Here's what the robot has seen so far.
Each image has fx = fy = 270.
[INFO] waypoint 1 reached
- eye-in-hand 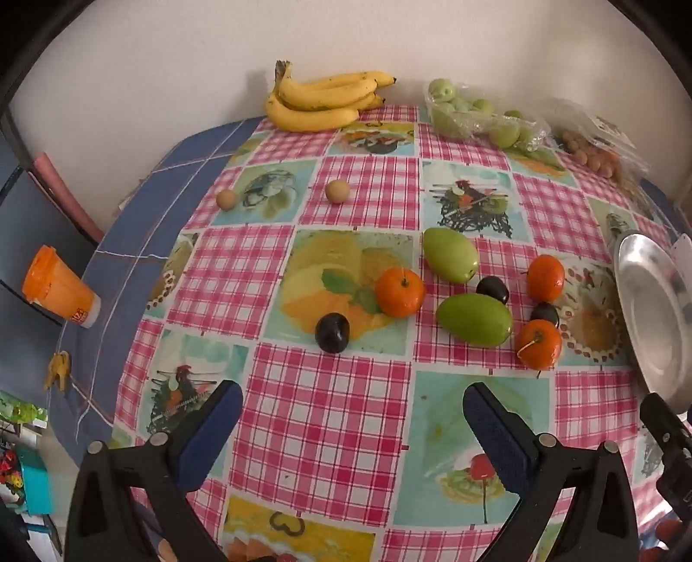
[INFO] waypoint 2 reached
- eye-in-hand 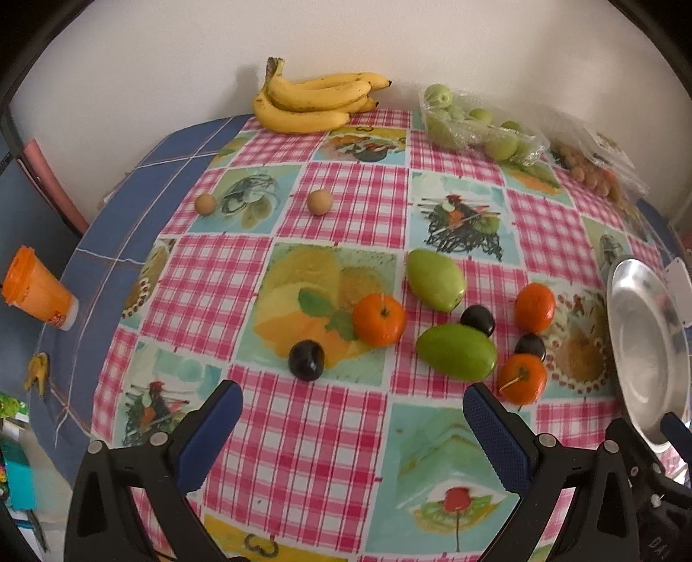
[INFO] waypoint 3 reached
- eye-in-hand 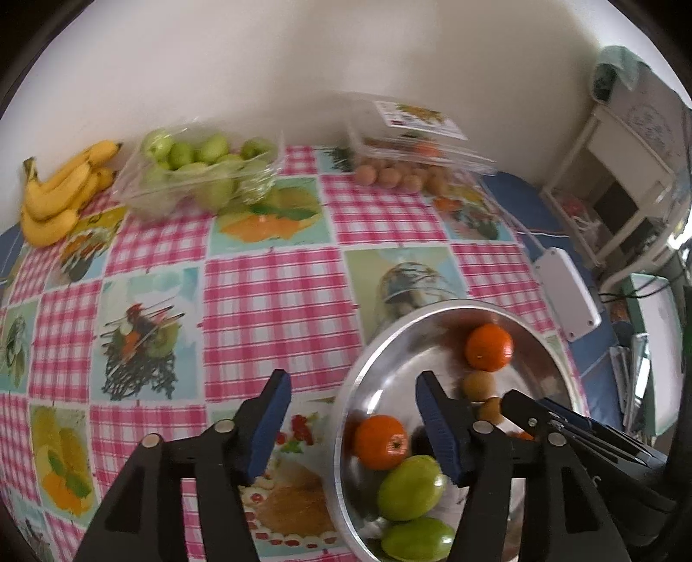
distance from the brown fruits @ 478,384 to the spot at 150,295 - 285 mm
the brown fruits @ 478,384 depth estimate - 183 mm
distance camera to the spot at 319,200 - 273 mm
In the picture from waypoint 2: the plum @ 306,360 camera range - 169 mm
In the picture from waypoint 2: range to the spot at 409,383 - 180 mm
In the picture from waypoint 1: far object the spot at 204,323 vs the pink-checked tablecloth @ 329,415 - The spot at 204,323
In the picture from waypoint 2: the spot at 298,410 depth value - 175 mm
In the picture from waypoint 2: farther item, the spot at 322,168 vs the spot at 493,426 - The spot at 322,168
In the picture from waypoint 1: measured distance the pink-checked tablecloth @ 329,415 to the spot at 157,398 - 170 mm
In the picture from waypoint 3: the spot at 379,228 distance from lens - 262 mm
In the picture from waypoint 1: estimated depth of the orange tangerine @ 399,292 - 184 mm
